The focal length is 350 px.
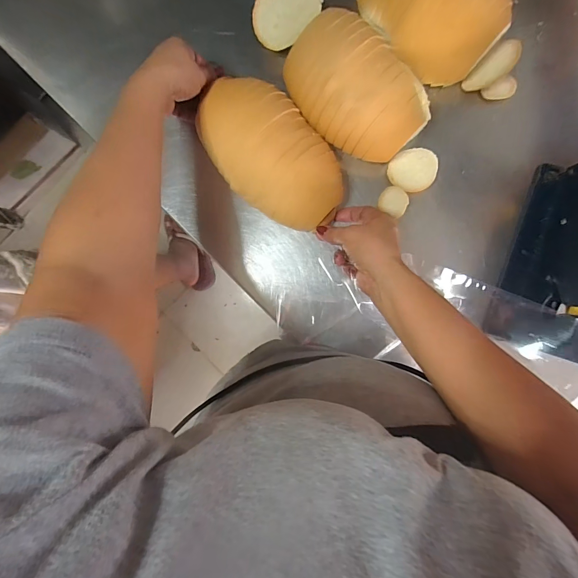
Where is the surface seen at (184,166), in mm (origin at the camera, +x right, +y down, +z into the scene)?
(-139, -163, 464)

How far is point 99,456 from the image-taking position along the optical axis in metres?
0.16

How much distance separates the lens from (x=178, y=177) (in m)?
0.46

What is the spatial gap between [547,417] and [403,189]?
0.29 meters

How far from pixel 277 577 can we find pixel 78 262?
0.23 metres

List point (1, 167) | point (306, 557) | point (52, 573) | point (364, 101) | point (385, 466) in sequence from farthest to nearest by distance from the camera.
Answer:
point (1, 167) > point (364, 101) > point (385, 466) > point (306, 557) > point (52, 573)

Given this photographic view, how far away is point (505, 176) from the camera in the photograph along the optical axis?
436 mm

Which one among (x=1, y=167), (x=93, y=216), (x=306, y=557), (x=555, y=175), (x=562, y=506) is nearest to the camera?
(x=306, y=557)

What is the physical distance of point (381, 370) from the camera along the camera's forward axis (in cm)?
31.7

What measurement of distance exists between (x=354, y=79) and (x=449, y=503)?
0.37 m

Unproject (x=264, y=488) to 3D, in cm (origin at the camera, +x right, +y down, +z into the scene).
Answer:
(-1.2, 10.1, 17.7)

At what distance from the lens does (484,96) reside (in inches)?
16.60

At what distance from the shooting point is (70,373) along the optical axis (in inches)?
7.02

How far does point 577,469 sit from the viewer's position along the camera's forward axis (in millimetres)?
209

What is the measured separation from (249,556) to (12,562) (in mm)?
86

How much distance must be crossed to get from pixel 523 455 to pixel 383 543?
0.13 meters

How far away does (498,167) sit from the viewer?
17.25 inches

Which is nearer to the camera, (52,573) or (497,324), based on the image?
(52,573)

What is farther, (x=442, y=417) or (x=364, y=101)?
(x=364, y=101)

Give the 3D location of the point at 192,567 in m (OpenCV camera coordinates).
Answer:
(-0.039, 0.112, 0.140)

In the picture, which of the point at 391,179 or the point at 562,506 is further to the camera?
the point at 391,179

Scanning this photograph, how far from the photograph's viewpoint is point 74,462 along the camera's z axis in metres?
0.14

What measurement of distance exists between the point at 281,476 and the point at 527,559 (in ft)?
0.38
